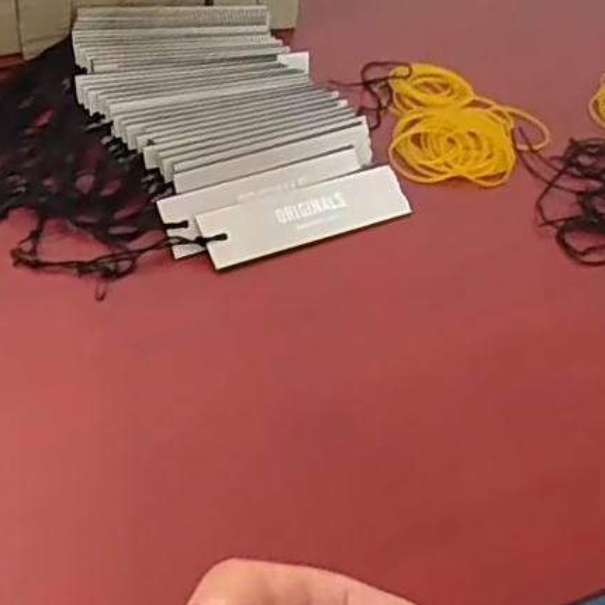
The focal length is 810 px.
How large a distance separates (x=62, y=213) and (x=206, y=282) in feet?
0.294

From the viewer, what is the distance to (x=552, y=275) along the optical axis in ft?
1.521

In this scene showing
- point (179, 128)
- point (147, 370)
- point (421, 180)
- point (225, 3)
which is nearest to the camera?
point (147, 370)

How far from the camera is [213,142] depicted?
17.47 inches

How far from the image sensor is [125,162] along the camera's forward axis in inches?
17.76

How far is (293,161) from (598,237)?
0.190 metres

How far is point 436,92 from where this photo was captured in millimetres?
567

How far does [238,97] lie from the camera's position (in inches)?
18.45

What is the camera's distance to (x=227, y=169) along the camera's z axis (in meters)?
0.440

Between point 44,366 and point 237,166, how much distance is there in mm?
154

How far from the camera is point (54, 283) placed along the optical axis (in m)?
0.397

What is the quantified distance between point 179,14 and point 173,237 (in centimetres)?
19.4

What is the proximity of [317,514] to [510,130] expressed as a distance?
298 millimetres

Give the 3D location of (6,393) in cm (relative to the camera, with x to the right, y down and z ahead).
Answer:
(-13.1, 4.0, 35.2)

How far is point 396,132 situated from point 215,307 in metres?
0.195

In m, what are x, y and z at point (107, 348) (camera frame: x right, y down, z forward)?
(-0.092, 0.022, 0.379)

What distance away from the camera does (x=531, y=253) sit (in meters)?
0.474

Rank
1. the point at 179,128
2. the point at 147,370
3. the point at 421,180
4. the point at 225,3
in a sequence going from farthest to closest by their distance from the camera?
the point at 225,3 > the point at 421,180 > the point at 179,128 > the point at 147,370

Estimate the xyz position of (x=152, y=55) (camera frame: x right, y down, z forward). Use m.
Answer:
(-0.093, -0.153, 0.495)

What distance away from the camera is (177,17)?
531 mm

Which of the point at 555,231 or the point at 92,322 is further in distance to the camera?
the point at 555,231

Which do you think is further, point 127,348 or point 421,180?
point 421,180
